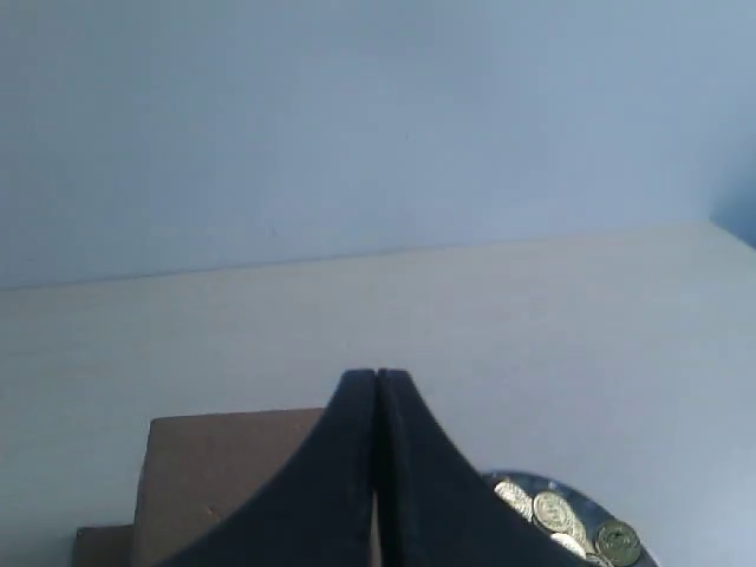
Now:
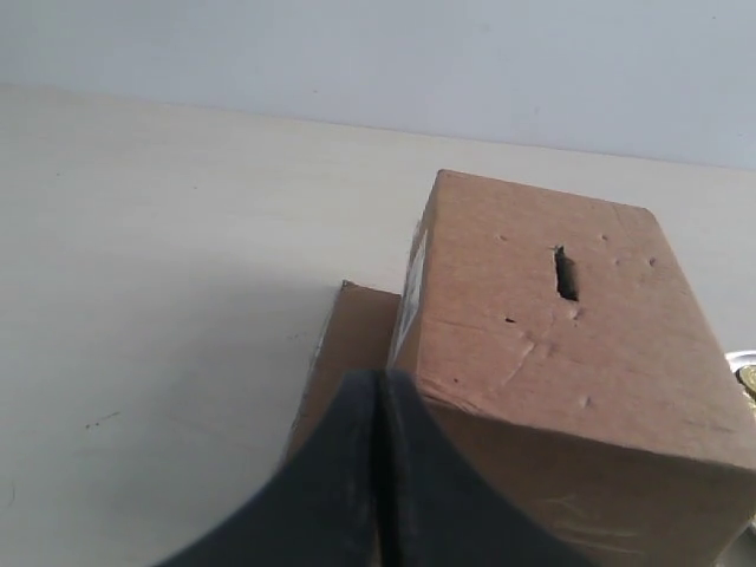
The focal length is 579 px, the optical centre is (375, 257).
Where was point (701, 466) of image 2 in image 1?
out of view
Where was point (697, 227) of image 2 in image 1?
[421, 330]
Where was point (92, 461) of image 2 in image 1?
out of view
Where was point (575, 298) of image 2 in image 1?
out of view
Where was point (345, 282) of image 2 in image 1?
[80, 531]
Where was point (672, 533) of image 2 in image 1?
out of view
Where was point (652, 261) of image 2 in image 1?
hidden
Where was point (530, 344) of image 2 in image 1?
out of view
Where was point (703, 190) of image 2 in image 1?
[426, 283]
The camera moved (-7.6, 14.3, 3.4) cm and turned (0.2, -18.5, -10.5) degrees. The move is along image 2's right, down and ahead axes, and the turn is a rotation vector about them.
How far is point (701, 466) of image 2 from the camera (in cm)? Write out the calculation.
Match in image 1: out of view, so can't triangulate
Estimated depth ~ 20.7 cm
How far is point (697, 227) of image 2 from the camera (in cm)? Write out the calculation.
Match in image 1: (421, 330)
Lens distortion: small
Corrected for the turn = (421, 330) rotated by (-0.2, 18.5, 10.5) degrees = (604, 364)
Parallax in y = 364 - 227 = 137 px
Pixels from centre = 364 - 257 = 107 px
Depth = (focal length * move down - pixels from centre * move ahead) / parallax = (579 * 14.3 - 107 * 3.4) / 137 = (8279.7 - 363.8) / 137 = 7915.9 / 137 = 57.8 cm
